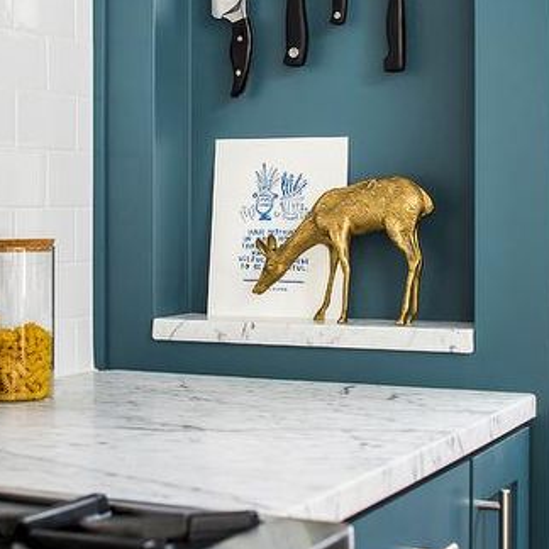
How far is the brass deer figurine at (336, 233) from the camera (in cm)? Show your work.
Edge pixels: (257, 250), (422, 251)
Physical size: about 25.6 cm
Apparent size = sqrt((422 - 257)^2 + (251 - 250)^2) = 165 px
Focal length: about 1450 px
Depth = focal length * physical size / apparent size = 1450 * 25.6 / 165 = 225.0 cm
